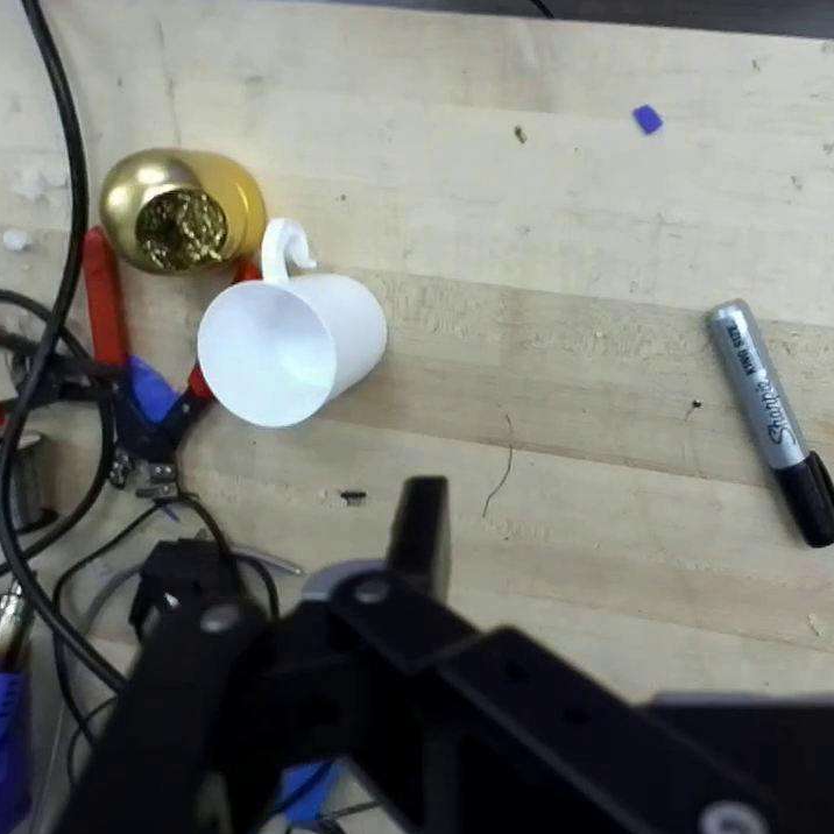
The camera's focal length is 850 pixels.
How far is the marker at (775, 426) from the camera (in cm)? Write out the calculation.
Physical size: about 13.9 cm
Opposite edges: (717, 305), (831, 543)
Apparent size = sqrt((831 - 717)^2 + (543 - 305)^2) = 264 px
Depth = focal length * physical size / apparent size = 850 * 13.9 / 264 = 44.8 cm
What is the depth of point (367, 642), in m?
0.104
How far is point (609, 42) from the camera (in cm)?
42.7
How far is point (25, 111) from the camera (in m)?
0.494
